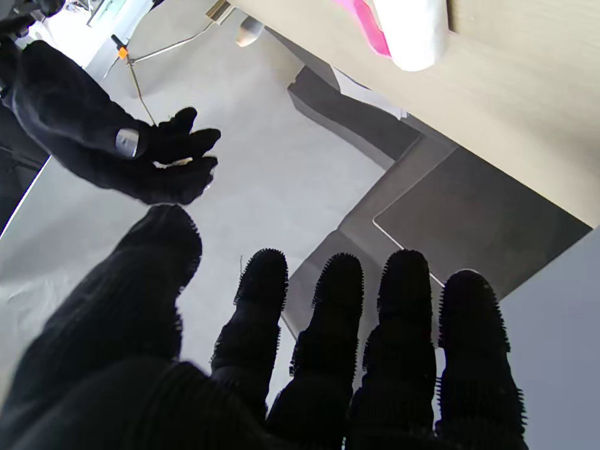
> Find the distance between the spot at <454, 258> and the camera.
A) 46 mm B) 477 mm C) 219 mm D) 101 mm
B
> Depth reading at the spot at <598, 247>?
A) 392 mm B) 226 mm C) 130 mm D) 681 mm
B
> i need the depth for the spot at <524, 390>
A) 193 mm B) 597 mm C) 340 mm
A
